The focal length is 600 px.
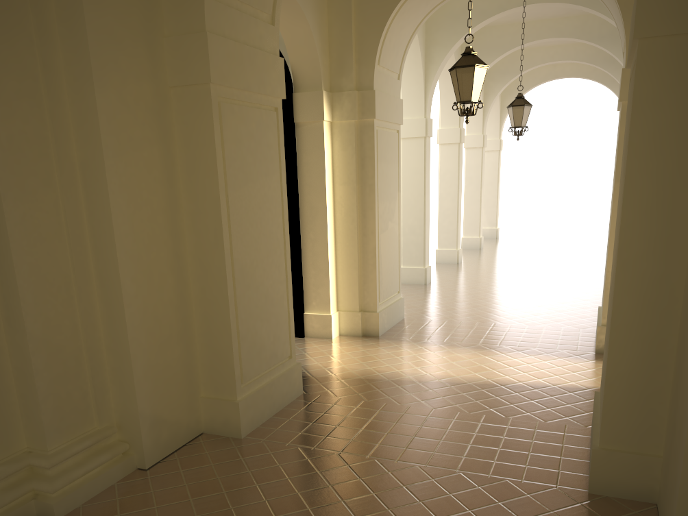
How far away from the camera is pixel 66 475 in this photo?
4964 millimetres

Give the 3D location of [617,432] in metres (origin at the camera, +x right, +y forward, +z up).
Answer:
(2.29, 4.86, -1.45)

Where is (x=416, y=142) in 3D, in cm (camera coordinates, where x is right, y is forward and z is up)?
(175, 1510, 273)

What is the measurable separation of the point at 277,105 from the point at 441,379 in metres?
4.05

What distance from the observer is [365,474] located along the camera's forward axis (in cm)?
541

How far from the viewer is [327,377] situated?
829 centimetres

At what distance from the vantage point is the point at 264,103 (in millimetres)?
6840

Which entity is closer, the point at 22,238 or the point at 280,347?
the point at 22,238

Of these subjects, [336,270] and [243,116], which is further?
[336,270]

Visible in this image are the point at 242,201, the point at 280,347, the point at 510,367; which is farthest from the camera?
the point at 510,367

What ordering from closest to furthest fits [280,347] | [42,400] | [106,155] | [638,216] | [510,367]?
[638,216] → [42,400] → [106,155] → [280,347] → [510,367]

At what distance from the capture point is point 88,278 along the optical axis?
543 cm

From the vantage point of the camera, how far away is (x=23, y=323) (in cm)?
486

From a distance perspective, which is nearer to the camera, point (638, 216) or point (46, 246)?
point (638, 216)

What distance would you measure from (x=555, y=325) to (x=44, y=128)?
28.9 feet

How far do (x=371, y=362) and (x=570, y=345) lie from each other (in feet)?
10.7

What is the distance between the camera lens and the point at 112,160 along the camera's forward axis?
5.35 meters

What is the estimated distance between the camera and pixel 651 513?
15.1 feet

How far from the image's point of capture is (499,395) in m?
7.39

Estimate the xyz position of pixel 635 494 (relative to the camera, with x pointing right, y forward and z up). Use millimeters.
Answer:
(2459, 4804, -1973)

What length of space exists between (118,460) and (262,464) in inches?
54.0

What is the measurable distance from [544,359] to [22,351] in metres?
6.91

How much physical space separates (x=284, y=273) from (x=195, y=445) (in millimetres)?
2282
